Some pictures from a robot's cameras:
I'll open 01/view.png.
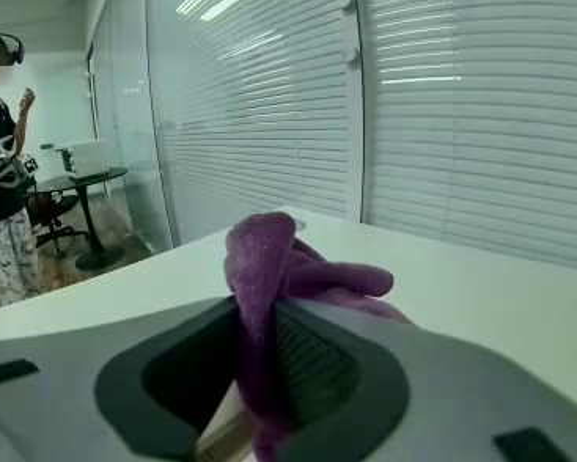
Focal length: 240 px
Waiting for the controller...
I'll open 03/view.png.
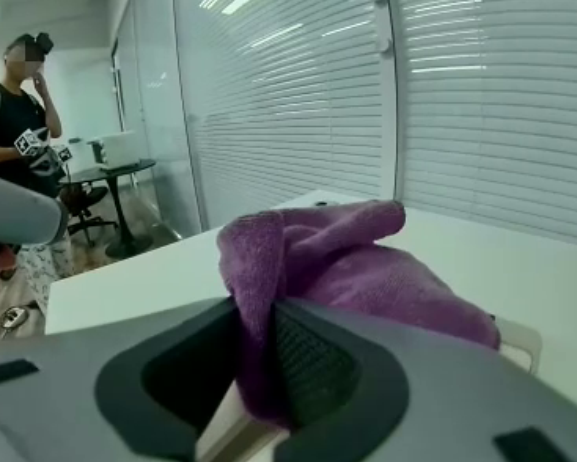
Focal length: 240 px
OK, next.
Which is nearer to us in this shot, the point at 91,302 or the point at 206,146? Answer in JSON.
{"result": "point at 91,302"}
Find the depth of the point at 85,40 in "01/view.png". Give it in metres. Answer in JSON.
{"result_m": 2.02}
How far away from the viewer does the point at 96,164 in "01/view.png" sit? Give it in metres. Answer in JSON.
{"result_m": 1.32}
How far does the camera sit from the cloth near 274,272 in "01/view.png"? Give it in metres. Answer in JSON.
{"result_m": 0.11}
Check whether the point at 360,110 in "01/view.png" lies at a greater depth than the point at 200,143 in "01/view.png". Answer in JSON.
{"result": false}
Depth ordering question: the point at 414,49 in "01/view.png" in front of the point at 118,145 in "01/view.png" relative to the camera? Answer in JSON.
{"result": true}
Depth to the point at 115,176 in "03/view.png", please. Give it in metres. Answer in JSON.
{"result_m": 1.35}
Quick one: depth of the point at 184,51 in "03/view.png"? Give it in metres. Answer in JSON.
{"result_m": 0.89}
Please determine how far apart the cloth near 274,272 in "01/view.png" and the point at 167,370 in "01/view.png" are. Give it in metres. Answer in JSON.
{"result_m": 0.06}
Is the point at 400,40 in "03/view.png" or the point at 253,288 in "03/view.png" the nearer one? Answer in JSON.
{"result": "point at 253,288 in \"03/view.png\""}
